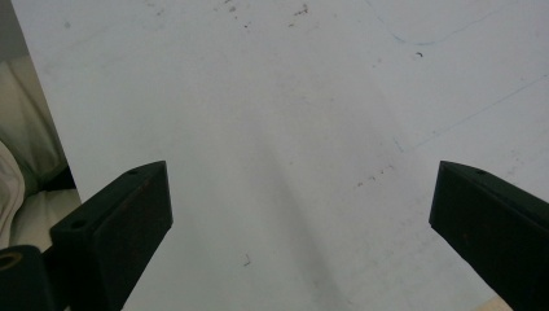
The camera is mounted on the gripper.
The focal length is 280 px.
Q1. How far away from the viewer does the spot at (417, 140) sit?
[A] 44.2 cm
[B] 84.4 cm
[C] 161.0 cm
[D] 23.2 cm
A1. D

Q2. Find the distance between the spot at (212, 84) and the camera.
[A] 24.5 cm
[B] 13.5 cm
[C] 44.6 cm
[D] 81.1 cm
A2. A

Q3. is the camera less than 4 cm away from the spot at (150, 188)
[A] Yes
[B] No
A3. B

Q4. Depth comparison between the spot at (105, 148) and the spot at (449, 215): which is farther?
[A] the spot at (449, 215)
[B] the spot at (105, 148)
A4. B

Q5. Give an estimate of the distance between the spot at (449, 215) and the spot at (212, 84).
[A] 121.2 cm
[B] 37.3 cm
[C] 67.2 cm
[D] 20.7 cm
A5. D

Q6. How far would I have to move to get from the spot at (150, 188) to the spot at (315, 160) in a straight line?
[A] 11.3 cm
[B] 16.3 cm
A6. B

Q7. What's the distance from my viewpoint to the spot at (315, 160)?
[A] 11.2 cm
[B] 22.9 cm
A7. B

Q8. Is the spot at (93, 64) at less than 12 cm from the camera?
[A] Yes
[B] No
A8. B

